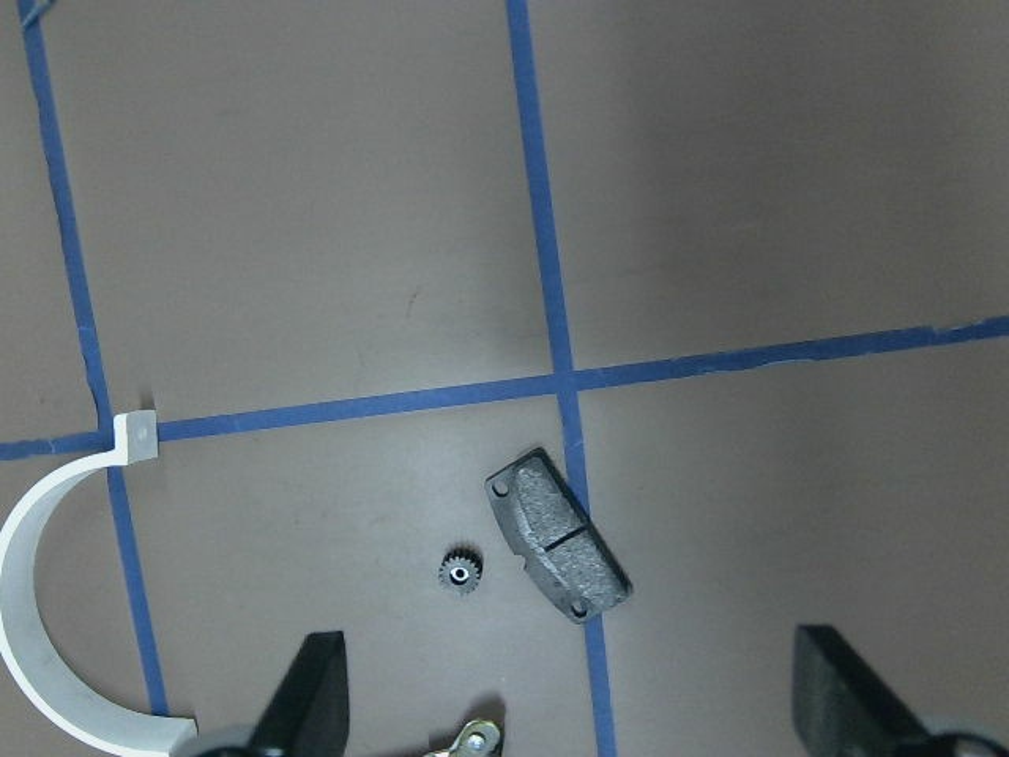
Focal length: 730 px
[INFO] object width the small black toothed bearing gear: 0.02 m.
[INFO] the small black toothed bearing gear depth: 0.38 m.
